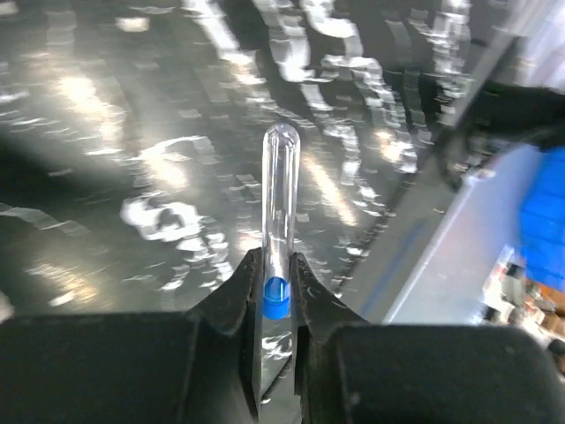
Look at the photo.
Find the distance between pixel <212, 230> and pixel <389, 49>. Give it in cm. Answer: About 20 cm
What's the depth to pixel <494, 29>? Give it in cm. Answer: About 38 cm
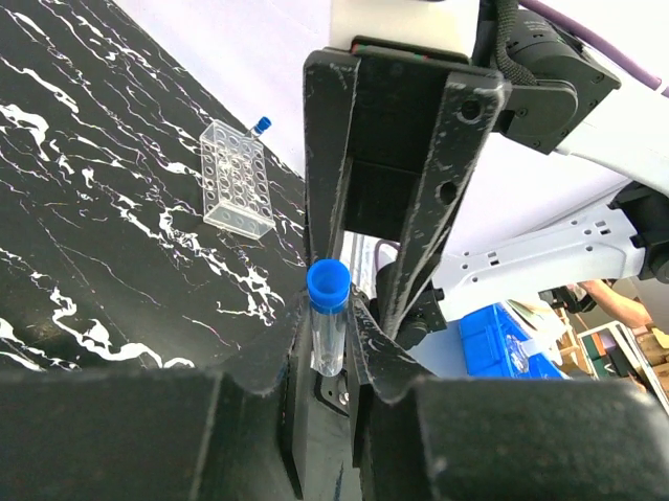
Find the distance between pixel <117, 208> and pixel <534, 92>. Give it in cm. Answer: About 35 cm
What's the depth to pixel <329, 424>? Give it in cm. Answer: About 44 cm
